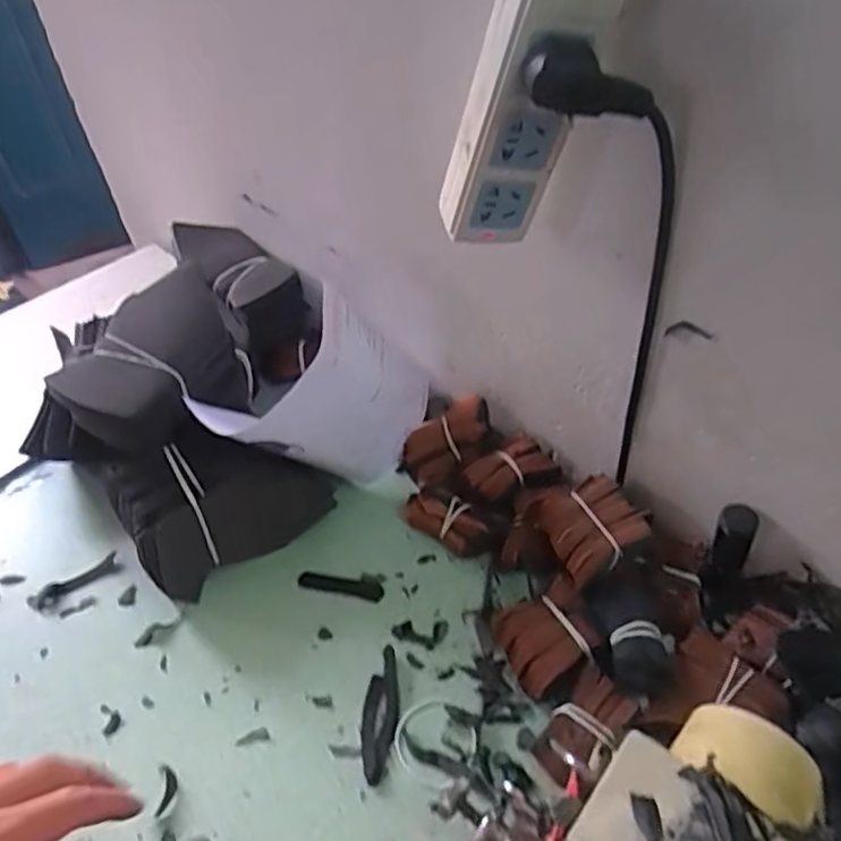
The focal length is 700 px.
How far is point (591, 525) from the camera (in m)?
0.51
